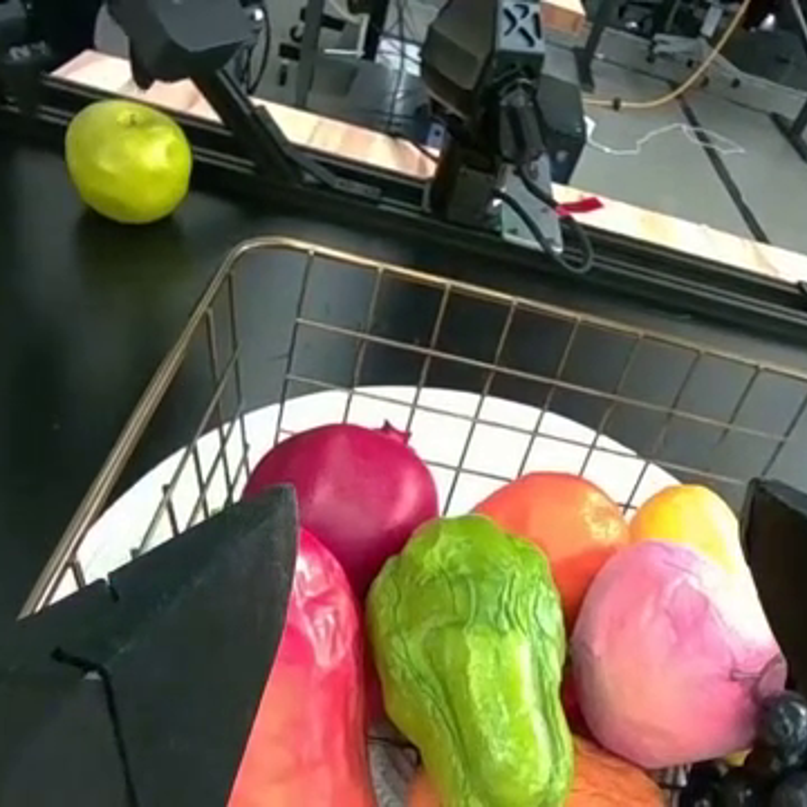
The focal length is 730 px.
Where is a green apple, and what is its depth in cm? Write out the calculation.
Pixel: (128, 149)
Opposite edges: (128, 101), (128, 223)
Span in the image = 223 - 101 = 122 px
Actual span: about 7.4 cm
Distance from the camera = focal length * actual span / span in the image = 730 * 7.4 / 122 = 44.3 cm
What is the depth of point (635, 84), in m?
4.00
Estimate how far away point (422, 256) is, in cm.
55.2
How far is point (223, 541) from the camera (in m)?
0.08
